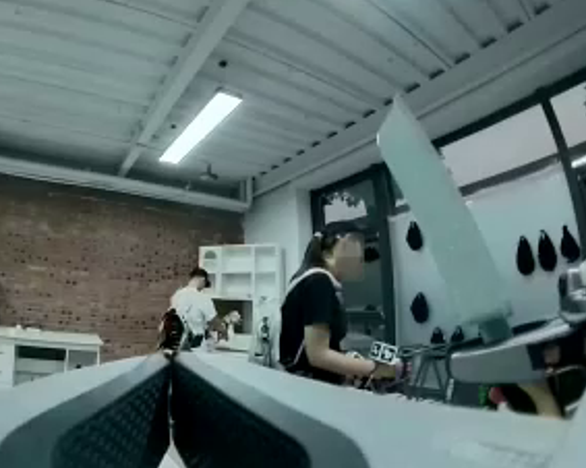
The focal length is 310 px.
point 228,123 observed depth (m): 2.98
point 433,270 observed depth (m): 3.10
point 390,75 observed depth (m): 2.55
